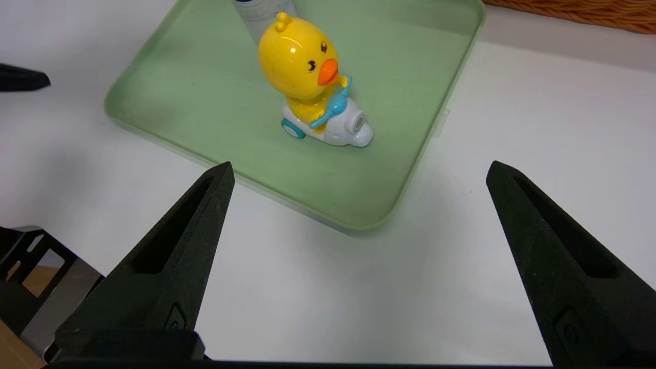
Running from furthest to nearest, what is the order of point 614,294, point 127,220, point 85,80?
point 85,80
point 127,220
point 614,294

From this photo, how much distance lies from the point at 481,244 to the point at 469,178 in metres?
0.055

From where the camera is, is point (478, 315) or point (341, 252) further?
point (341, 252)

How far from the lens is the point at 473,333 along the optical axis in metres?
0.233

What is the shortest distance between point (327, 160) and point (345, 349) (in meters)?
0.159

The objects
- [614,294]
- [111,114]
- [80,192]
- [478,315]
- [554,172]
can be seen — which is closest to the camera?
[614,294]

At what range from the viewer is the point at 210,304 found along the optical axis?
0.945ft

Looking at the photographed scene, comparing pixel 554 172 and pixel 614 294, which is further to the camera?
pixel 554 172

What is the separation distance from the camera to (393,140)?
0.989 feet

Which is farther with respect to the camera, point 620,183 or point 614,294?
point 620,183

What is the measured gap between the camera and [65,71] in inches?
18.23

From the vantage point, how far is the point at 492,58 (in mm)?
312

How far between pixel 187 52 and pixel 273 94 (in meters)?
0.148

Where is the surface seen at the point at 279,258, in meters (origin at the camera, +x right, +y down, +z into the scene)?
(-0.045, 0.062, 0.289)

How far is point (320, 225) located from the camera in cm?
29.1

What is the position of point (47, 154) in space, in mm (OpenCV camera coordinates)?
(-352, -41, 409)

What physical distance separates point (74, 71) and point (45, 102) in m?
0.056

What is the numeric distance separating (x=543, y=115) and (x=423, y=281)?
0.571ft

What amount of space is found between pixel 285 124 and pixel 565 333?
0.273 meters

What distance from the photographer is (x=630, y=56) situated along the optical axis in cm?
28.1

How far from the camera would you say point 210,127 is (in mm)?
359

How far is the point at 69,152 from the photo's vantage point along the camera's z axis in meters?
0.401

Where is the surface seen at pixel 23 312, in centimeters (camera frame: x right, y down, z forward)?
(-42.0, 17.3, 45.2)
